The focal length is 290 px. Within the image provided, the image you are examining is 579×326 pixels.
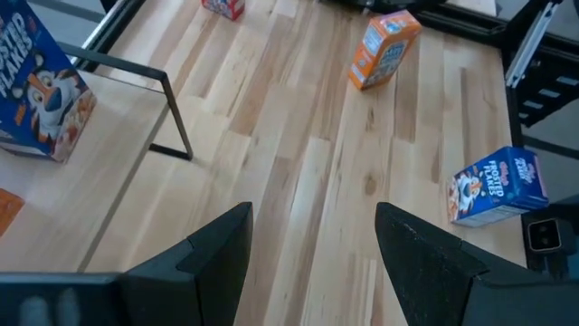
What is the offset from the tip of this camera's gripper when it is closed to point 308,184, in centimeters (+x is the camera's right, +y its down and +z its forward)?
(1.5, 0.9, 33.1)

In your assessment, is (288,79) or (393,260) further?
(288,79)

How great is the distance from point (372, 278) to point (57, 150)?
0.380 meters

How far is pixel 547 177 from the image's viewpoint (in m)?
1.612

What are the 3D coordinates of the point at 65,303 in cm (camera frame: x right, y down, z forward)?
(-2.8, 1.7, 3.6)

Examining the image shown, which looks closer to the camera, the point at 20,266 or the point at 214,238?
the point at 214,238

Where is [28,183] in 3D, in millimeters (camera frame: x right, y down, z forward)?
(-220, 15, 243)

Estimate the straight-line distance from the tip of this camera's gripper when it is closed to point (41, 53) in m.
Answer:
0.238

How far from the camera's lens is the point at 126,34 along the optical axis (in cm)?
51.1

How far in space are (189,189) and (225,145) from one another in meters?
0.086

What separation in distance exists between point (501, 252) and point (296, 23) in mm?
533

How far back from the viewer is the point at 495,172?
1.235 feet

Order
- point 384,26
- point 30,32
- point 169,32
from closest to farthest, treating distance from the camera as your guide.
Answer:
point 30,32, point 384,26, point 169,32

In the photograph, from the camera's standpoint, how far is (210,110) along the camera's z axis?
18.53 inches

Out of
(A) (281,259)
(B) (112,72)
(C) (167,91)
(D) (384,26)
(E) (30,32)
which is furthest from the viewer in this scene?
(B) (112,72)

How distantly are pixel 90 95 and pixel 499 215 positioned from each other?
0.496 metres

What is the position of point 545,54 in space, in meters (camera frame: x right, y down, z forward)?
(0.549, -0.239, 0.628)

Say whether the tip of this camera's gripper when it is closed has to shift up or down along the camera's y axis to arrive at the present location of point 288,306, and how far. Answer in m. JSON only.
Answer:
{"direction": "down", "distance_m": 0.158}

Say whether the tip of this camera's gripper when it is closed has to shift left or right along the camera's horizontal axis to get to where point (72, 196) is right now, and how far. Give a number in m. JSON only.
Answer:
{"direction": "left", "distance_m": 0.194}

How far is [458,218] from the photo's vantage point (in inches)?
16.78

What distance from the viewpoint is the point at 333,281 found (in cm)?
38.7

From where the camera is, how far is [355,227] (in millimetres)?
422

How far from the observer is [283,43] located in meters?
0.555

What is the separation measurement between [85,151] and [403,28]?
1.432 feet

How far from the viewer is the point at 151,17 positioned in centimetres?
53.6

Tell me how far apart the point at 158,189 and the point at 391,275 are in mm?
380

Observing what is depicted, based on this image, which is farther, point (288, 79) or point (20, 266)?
point (288, 79)
